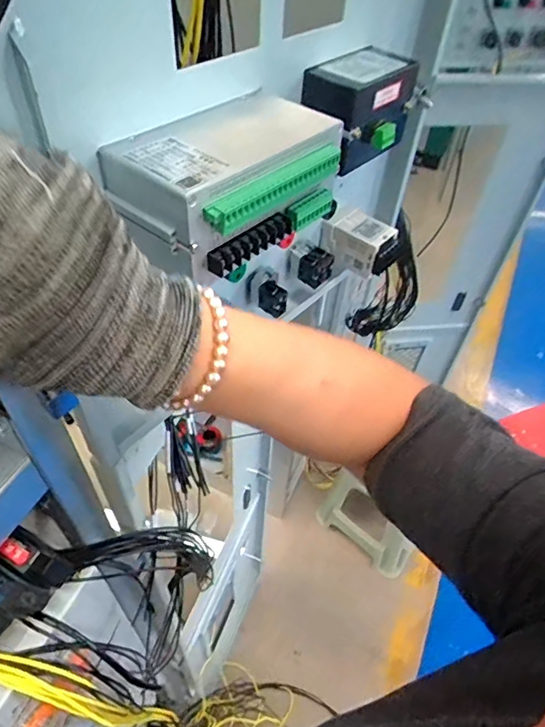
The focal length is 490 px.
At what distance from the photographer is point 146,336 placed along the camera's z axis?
191 millimetres

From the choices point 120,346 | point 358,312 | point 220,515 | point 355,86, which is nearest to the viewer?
point 120,346

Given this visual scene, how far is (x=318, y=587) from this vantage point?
1972 millimetres

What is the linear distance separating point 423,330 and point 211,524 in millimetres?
1291

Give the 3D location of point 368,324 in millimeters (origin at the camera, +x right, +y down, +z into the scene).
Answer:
(339, -138, 1738)

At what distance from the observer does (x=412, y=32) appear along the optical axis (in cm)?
50.9

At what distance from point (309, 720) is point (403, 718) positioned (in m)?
1.851

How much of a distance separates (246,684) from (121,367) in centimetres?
196.1

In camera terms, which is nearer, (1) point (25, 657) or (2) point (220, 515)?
(1) point (25, 657)

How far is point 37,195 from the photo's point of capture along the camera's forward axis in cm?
14.7

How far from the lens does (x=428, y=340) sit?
7.623ft

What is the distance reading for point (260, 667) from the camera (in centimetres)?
181.2

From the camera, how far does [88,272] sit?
161 mm

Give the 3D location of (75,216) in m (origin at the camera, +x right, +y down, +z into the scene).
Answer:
(-0.063, -0.047, 0.158)

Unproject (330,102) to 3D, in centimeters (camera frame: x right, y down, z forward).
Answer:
(4.7, -21.5, 40.7)

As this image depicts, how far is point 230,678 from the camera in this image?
69.20 inches

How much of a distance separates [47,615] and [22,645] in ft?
0.097

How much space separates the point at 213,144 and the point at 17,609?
0.410m

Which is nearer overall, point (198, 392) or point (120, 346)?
point (120, 346)

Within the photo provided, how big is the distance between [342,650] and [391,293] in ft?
4.541

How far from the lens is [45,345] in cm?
16.5

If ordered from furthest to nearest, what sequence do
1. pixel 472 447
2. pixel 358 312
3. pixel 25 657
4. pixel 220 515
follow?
pixel 220 515
pixel 358 312
pixel 25 657
pixel 472 447

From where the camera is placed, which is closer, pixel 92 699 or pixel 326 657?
pixel 92 699
